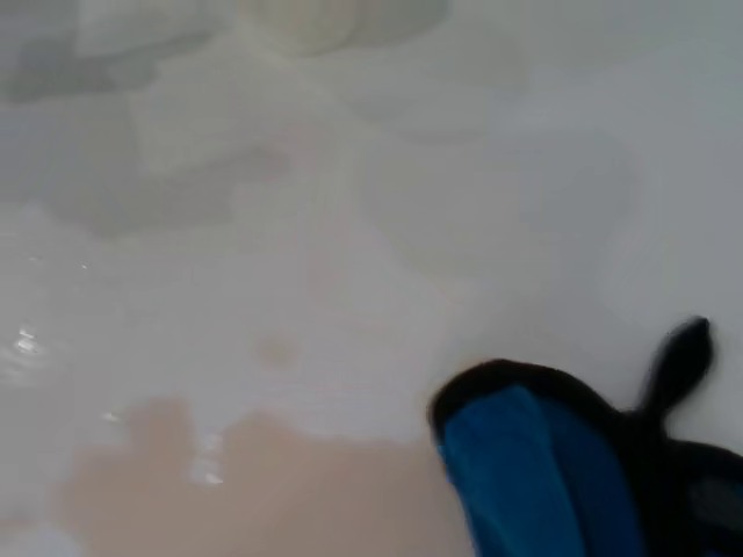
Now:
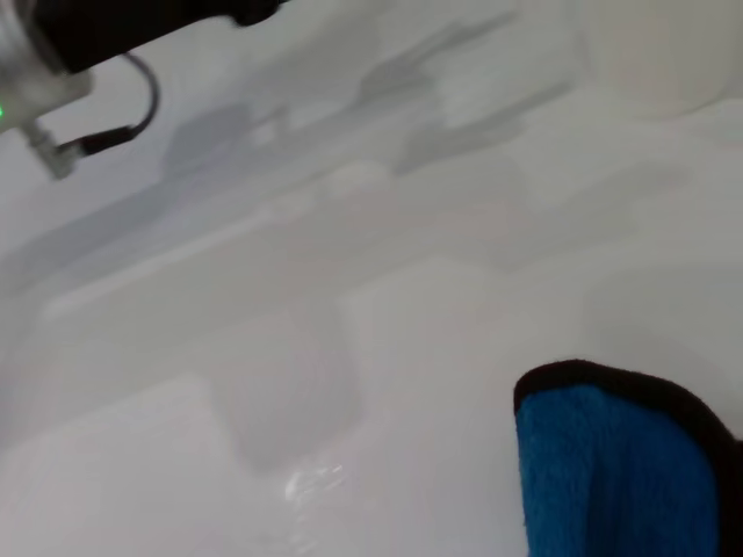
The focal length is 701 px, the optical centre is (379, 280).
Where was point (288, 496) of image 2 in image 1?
out of view
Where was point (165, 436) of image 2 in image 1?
out of view
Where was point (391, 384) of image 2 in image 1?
out of view
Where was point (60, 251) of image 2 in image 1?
out of view
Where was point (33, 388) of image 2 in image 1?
out of view
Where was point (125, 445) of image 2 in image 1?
out of view
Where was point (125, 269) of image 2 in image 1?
out of view
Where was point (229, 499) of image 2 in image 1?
out of view
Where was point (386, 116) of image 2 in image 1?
out of view
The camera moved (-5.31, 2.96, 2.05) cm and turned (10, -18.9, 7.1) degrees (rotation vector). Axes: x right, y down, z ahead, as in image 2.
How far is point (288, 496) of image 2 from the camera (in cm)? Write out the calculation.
In image 1: out of view, so can't triangulate
Depth ≈ 27.2 cm
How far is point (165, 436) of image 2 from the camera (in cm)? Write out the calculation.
In image 1: out of view, so can't triangulate
Depth ≈ 30.3 cm
